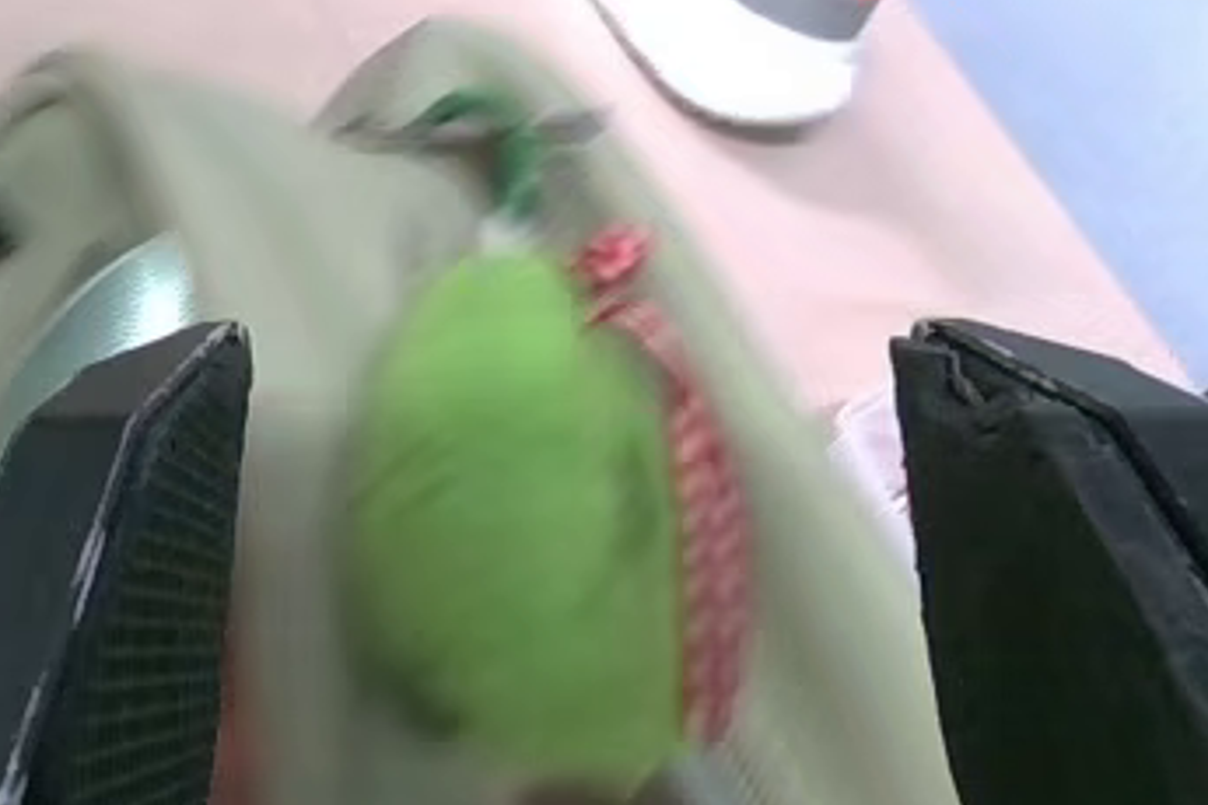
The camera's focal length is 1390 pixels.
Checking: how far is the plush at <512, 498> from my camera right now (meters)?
about 0.131 meters

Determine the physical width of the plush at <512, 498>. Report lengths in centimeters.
about 4.0 centimeters

